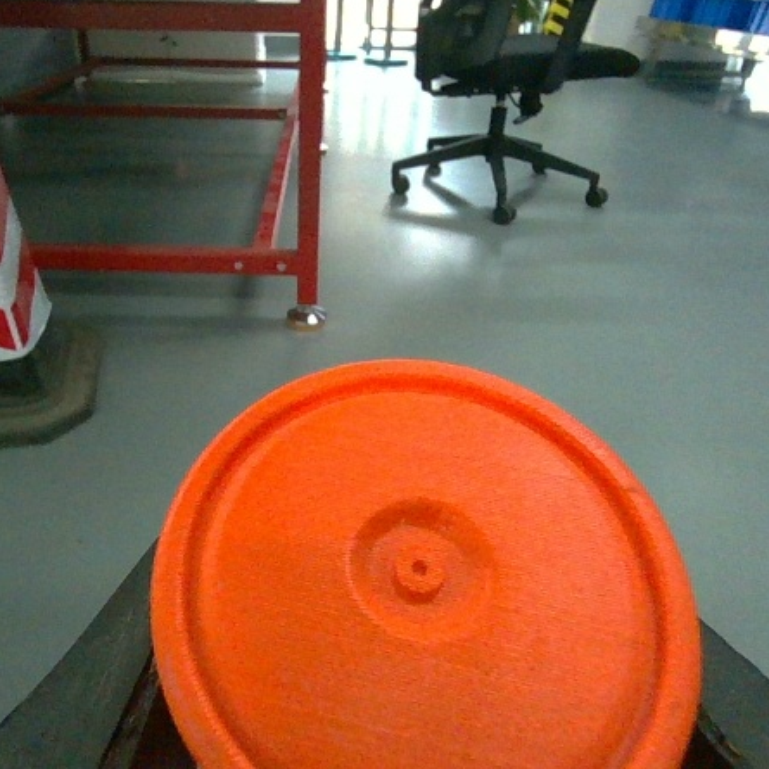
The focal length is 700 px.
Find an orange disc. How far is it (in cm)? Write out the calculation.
Location: (413, 571)
Edge pixels: (156, 565), (683, 565)
Apparent size = 683 - 156 = 527 px
True size ≈ 4.9 cm
Distance from the camera = focal length × true size / apparent size = 700 × 4.9 / 527 = 6.5 cm
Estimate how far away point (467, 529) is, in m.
0.065
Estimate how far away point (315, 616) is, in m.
0.063
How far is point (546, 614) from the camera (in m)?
0.063
